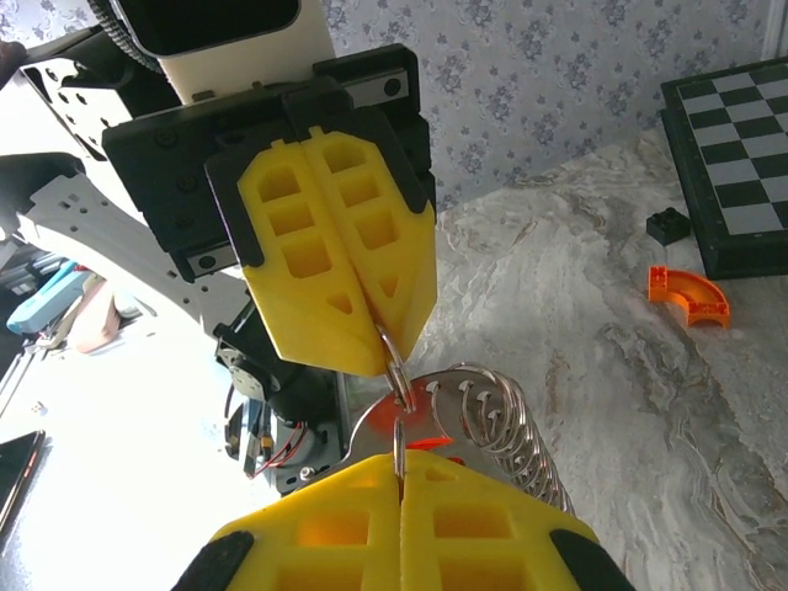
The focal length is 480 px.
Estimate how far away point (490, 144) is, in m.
0.717
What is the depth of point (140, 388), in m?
0.650
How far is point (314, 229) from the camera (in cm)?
11.9
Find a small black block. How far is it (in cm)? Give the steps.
Pixel: (669, 227)
Edge pixels: (661, 212), (674, 240)
Size in the image = √((674 − 661)² + (240 − 212)²) = 31 px
True size ≈ 3.5 cm
Distance = focal length × true size ÷ size in the image = 480 × 3.5 ÷ 31 = 54.2 cm
